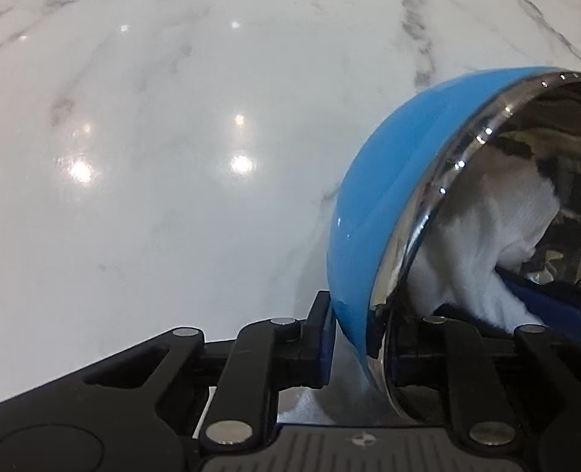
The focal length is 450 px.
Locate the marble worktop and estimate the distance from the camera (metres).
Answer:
[112,96], 0.224 metres

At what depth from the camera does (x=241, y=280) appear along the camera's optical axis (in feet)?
0.62

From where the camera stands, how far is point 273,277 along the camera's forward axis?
192 mm

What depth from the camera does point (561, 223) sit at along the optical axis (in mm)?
150

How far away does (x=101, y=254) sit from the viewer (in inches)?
7.33

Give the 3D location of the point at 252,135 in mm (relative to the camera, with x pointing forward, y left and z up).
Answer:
(223, 20, 50)

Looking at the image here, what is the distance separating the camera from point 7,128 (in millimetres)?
207

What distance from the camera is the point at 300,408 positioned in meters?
0.17

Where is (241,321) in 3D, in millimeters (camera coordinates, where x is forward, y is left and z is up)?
(182, 21, -35)

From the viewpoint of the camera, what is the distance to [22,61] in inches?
8.98

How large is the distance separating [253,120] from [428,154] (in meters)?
0.15

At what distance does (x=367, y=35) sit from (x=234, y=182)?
0.469ft

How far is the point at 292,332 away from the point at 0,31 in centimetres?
28.8

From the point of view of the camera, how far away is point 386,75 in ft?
0.84

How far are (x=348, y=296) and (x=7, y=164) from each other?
19.2 cm

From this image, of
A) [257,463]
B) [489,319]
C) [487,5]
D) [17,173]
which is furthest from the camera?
[487,5]

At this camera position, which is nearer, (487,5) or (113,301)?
(113,301)

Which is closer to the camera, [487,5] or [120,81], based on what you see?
[120,81]
